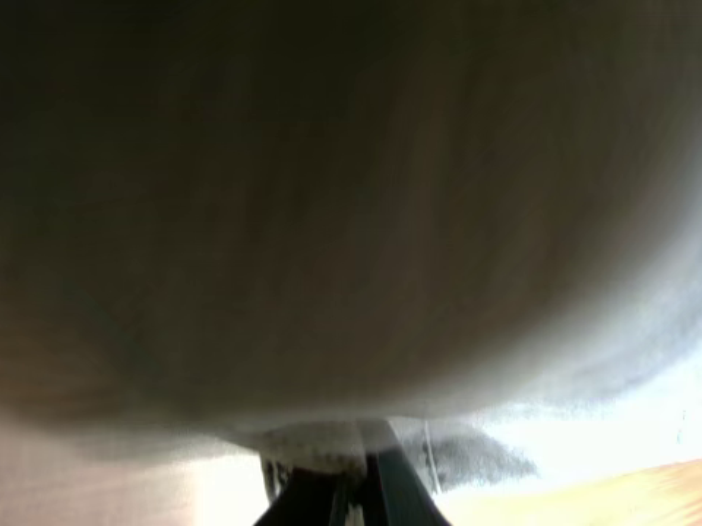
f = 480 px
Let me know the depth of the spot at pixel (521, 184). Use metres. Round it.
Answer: roughly 0.09 m
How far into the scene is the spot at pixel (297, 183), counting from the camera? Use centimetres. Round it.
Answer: roughly 7 cm
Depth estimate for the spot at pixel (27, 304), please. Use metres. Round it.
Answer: roughly 0.07 m
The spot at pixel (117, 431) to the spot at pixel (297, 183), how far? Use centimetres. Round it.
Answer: roughly 5 cm
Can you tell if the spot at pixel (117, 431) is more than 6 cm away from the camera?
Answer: yes
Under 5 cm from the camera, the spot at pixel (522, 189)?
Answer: no
